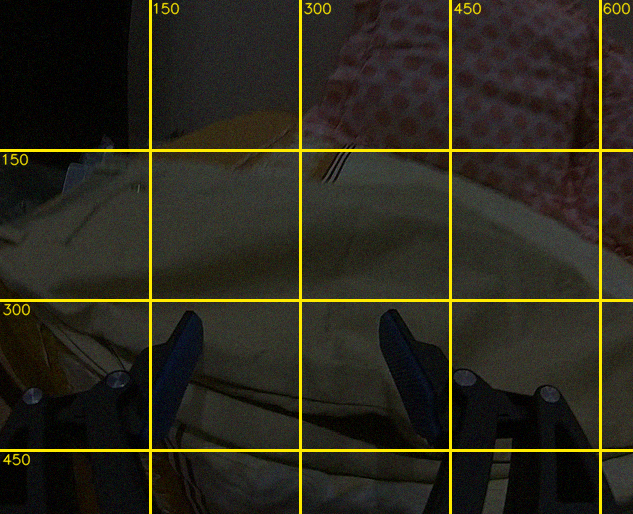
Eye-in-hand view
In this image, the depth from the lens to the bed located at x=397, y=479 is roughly 4.3 inches.
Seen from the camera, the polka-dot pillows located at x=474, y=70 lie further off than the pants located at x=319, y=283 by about 8.2 inches.
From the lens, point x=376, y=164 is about 16.3 inches away.
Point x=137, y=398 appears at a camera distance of 2.6 inches.
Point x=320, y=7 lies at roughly 19.1 inches from the camera.
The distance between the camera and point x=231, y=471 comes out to 4.3 inches.
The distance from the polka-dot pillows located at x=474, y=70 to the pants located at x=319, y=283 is 17.4 inches.
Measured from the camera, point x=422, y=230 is 7.9 inches away.
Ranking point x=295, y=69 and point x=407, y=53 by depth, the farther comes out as point x=295, y=69.
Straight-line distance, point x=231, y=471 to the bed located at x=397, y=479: 2.8 inches.
